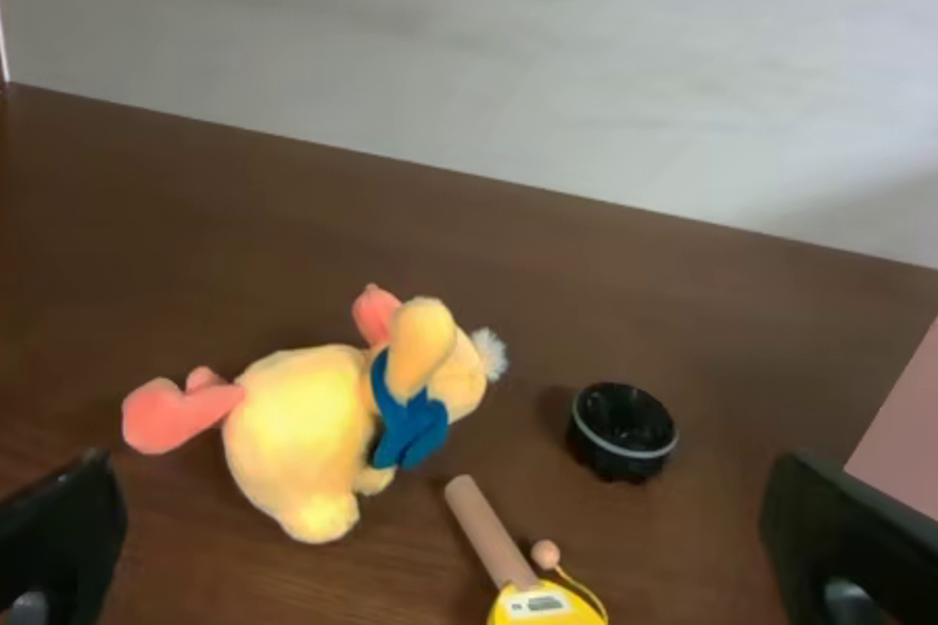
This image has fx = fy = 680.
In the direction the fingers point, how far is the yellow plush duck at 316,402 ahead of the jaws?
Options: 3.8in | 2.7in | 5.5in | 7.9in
5.5in
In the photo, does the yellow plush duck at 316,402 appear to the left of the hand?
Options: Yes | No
Yes
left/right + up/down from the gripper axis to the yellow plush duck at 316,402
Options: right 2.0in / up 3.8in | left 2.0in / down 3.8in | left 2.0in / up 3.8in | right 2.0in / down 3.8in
left 2.0in / down 3.8in
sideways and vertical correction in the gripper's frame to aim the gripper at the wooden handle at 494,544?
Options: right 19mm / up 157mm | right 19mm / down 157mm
right 19mm / down 157mm
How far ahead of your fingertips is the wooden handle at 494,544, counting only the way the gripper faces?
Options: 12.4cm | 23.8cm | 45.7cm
12.4cm
